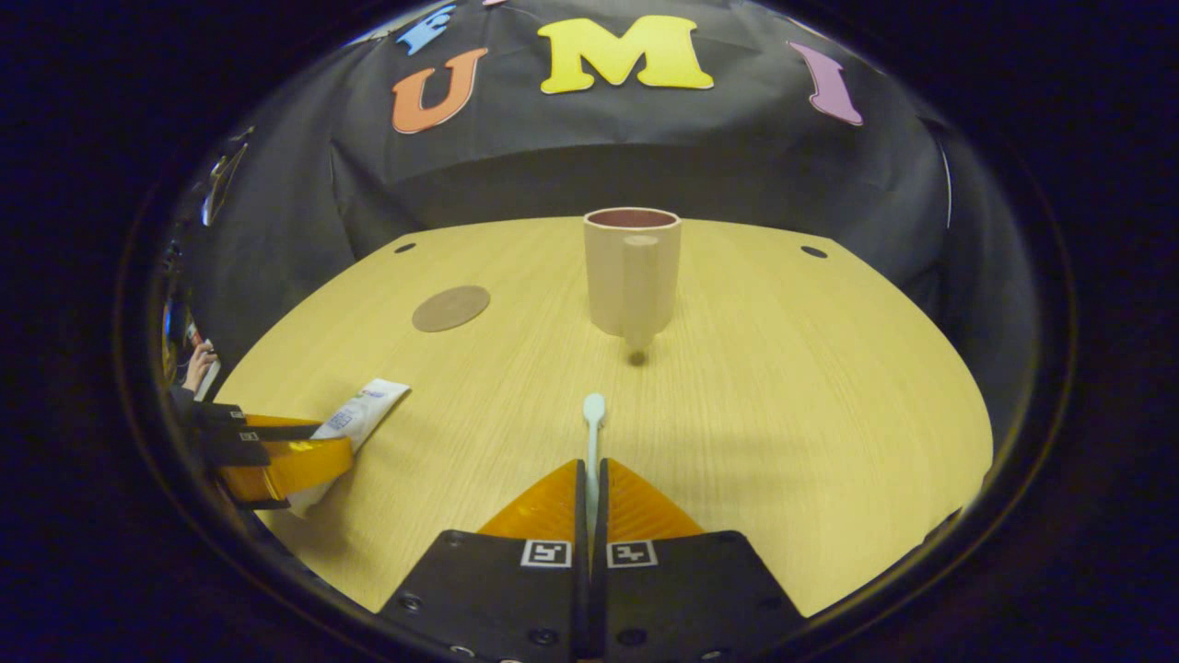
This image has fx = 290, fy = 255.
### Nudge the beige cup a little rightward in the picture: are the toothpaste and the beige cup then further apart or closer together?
Further apart

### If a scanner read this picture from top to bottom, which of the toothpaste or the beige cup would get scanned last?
The toothpaste

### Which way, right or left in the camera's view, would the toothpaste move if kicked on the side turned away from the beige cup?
Right

